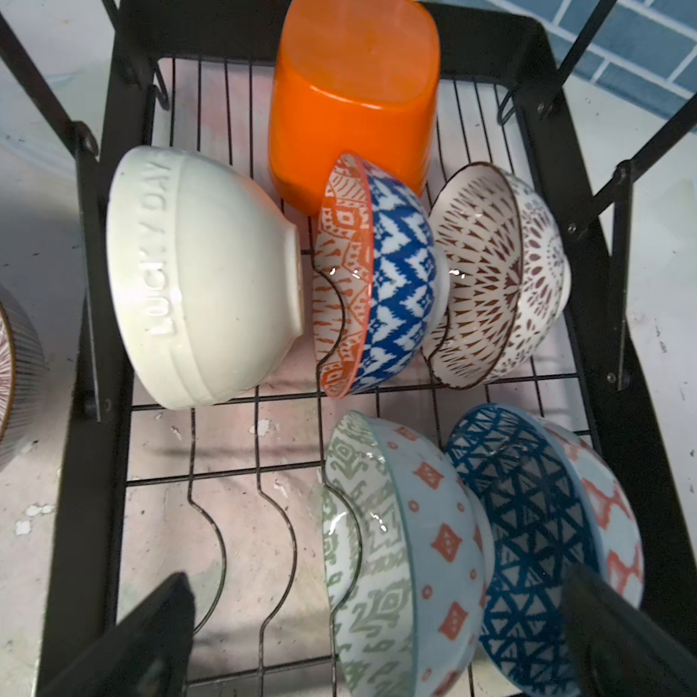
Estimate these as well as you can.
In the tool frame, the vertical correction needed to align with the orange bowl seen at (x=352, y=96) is 4.4 in up.
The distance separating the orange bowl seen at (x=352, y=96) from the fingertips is 7.9 in.
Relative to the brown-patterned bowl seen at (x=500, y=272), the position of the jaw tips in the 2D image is lower.
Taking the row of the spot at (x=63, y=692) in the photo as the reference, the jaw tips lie above it.
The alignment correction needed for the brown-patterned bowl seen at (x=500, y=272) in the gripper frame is 3.3 in right and 1.0 in up.
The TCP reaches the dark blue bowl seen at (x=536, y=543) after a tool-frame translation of 3.7 in right, 3.8 in down and 3.6 in forward.
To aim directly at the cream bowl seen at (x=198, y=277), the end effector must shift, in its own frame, up.
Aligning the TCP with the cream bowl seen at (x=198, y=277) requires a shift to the left.
